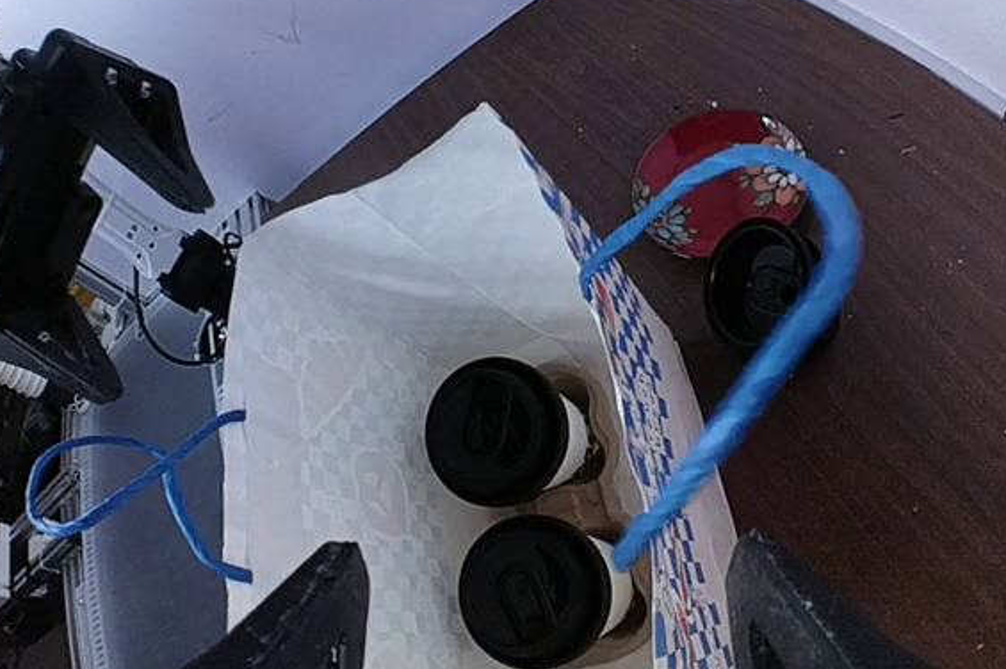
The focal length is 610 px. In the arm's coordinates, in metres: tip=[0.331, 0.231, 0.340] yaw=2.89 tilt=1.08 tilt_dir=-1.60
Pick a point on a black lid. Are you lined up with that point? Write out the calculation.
Black lid: at (535, 586)
Where the gripper would land, going straight down: (741, 602)
Offset right in the image ≈ -0.093 m
Offset up in the image ≈ 0.015 m
Image right, in the arm's axes = (cos(yaw), sin(yaw)) = (cos(2.89), sin(2.89)) = (-0.969, 0.249)
Image up, in the arm's axes = (-sin(yaw), cos(yaw)) = (-0.249, -0.969)
Move = offset right · image right + offset up · image up = -0.093 · (-0.969, 0.249) + 0.015 · (-0.249, -0.969) = (0.086, -0.038) m
New position = tip + move = (0.331, 0.231) + (0.086, -0.038) = (0.417, 0.193) m
Length of the move = √(0.086² + (-0.038)²) = 0.094 m
Lined up (within 0.02 m)? 0.094 ≥ 0.02, so no
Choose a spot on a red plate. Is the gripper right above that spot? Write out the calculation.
Red plate: at (693, 226)
Where the gripper would land, going straight down: (741, 602)
Offset right in the image ≈ 0.006 m, after correcting for the viewing angle (in raw pixels, the point is left of the landing spot)
Offset up in the image ≈ 0.297 m
Image right, in the arm's axes = (cos(yaw), sin(yaw)) = (cos(2.89), sin(2.89)) = (-0.969, 0.249)
Image up, in the arm's axes = (-sin(yaw), cos(yaw)) = (-0.249, -0.969)
Move = offset right · image right + offset up · image up = 0.006 · (-0.969, 0.249) + 0.297 · (-0.249, -0.969) = (-0.080, -0.286) m
New position = tip + move = (0.331, 0.231) + (-0.080, -0.286) = (0.251, -0.055) m
Length of the move = √((-0.080)² + (-0.286)²) = 0.297 m
Lined up (within 0.02 m)? 0.297 ≥ 0.02, so no
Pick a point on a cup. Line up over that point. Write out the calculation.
Cup: at (764, 262)
Where the gripper would land, going straight down: (741, 602)
Offset right in the image ≈ 0.055 m
Offset up in the image ≈ 0.213 m
Image right, in the arm's axes = (cos(yaw), sin(yaw)) = (cos(2.89), sin(2.89)) = (-0.969, 0.249)
Image up, in the arm's axes = (-sin(yaw), cos(yaw)) = (-0.249, -0.969)
Move = offset right · image right + offset up · image up = 0.055 · (-0.969, 0.249) + 0.213 · (-0.249, -0.969) = (-0.106, -0.193) m
New position = tip + move = (0.331, 0.231) + (-0.106, -0.193) = (0.225, 0.038) m
Length of the move = √((-0.106)² + (-0.193)²) = 0.220 m
Lined up to begin with (within 0.02 m)? 0.220 ≥ 0.02, so no
